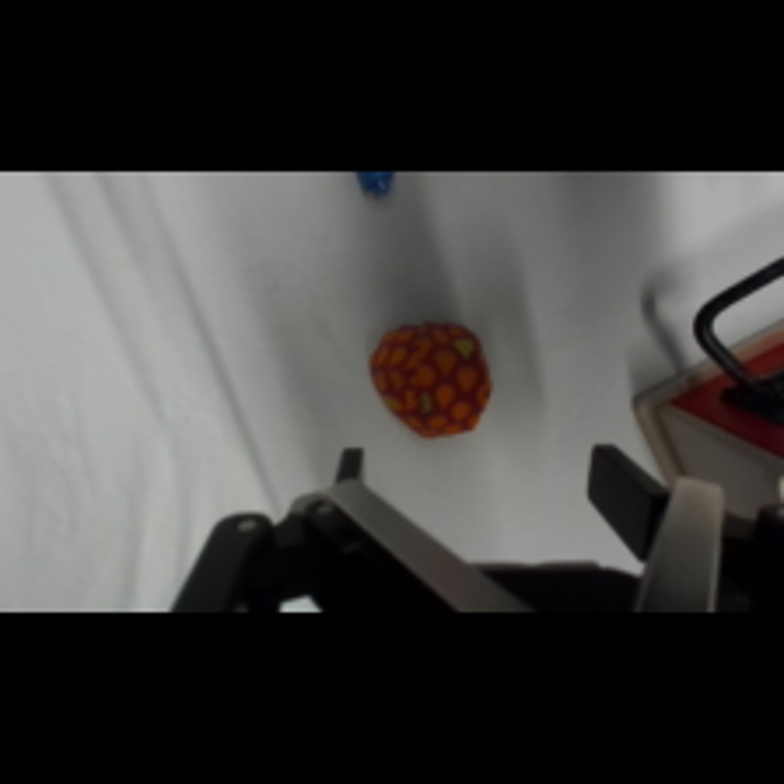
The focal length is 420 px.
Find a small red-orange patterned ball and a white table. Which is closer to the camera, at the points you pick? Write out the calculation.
Small red-orange patterned ball: at (432, 379), depth: about 21.3 cm
White table: at (159, 351), depth: about 25.8 cm
Comparison: 21.3 < 25.8
Closer: small red-orange patterned ball
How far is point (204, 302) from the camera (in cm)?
25.1
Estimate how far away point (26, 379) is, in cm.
26.1
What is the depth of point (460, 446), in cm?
28.1
